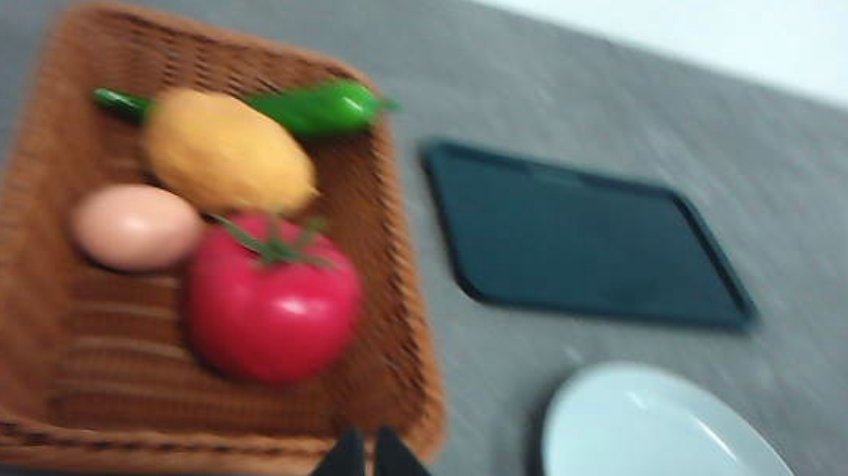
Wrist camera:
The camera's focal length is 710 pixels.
how far to the wicker basket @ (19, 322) from the fingertips
A) 22.2 cm
B) 15.0 cm
-> A) 22.2 cm
Along the gripper's pointing direction, how far is the fingertip plane from the green pepper?
A) 123.8 cm
B) 32.7 cm
C) 63.6 cm
-> B) 32.7 cm
How far should the hand move laterally to line up with the orange fruit?
A) right by 7.4 cm
B) left by 7.4 cm
-> B) left by 7.4 cm
Vertical offset of the orange fruit w.r.t. gripper axis, end-effector frame. Give it in centimetres.
-> Up by 0.2 cm.
Need to align with the green pepper: what's my horizontal and vertical correction?
A) left by 3.3 cm / up by 1.6 cm
B) right by 3.3 cm / up by 1.6 cm
-> A) left by 3.3 cm / up by 1.6 cm
The gripper must shift which way to line up with the glossy red tomato, left or right?
A) right
B) left
-> B) left
left or right to line up w/ the egg?
A) left
B) right
-> A) left
